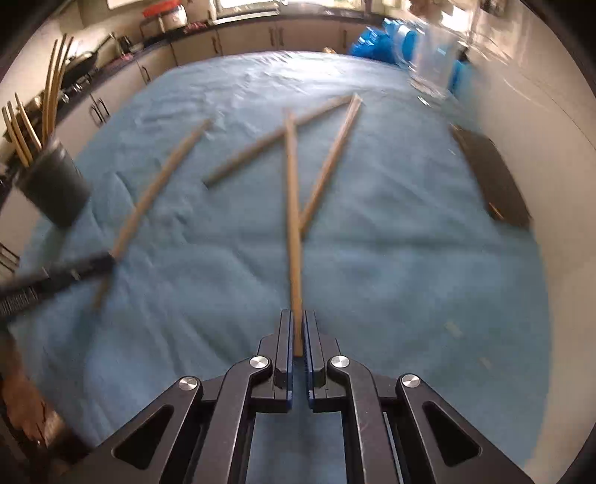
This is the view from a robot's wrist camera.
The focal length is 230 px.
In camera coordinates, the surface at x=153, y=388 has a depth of 0.11 m.
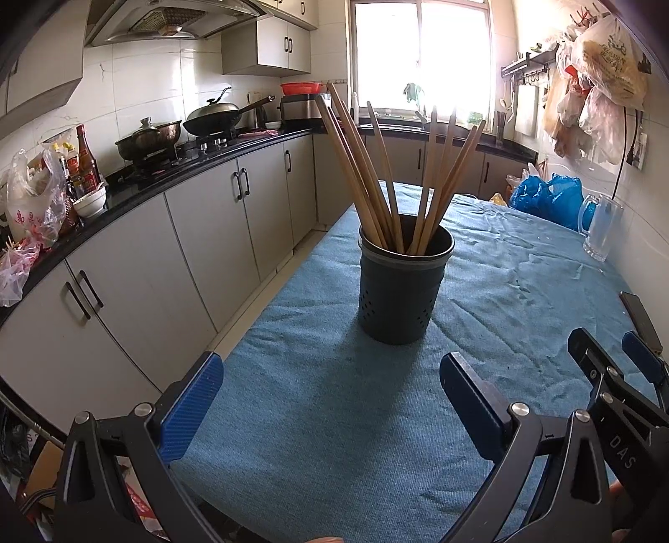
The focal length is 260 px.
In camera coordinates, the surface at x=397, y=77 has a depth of 1.54 m.
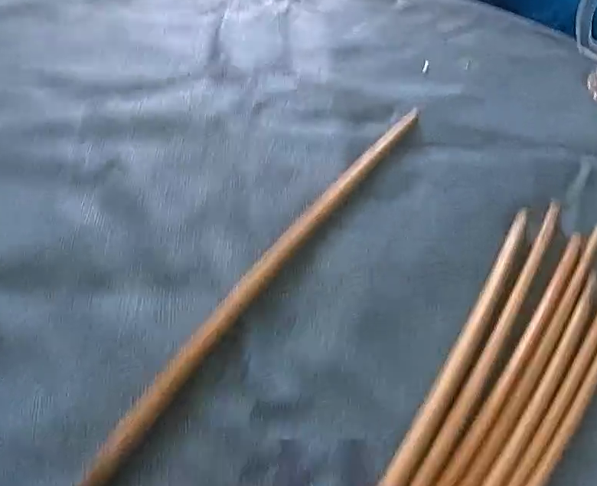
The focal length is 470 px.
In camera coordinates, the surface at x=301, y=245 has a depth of 0.19 m.
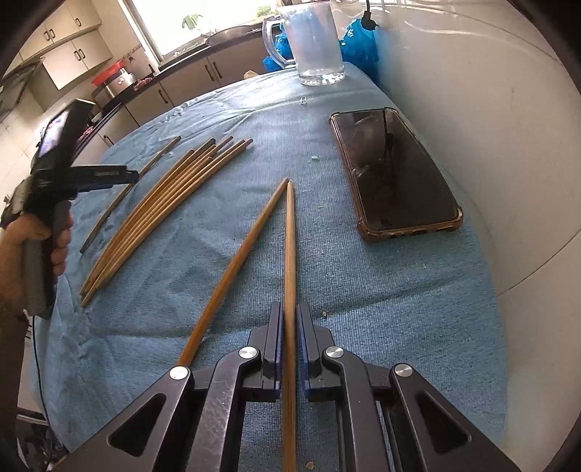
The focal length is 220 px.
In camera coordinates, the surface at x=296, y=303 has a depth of 0.13 m.
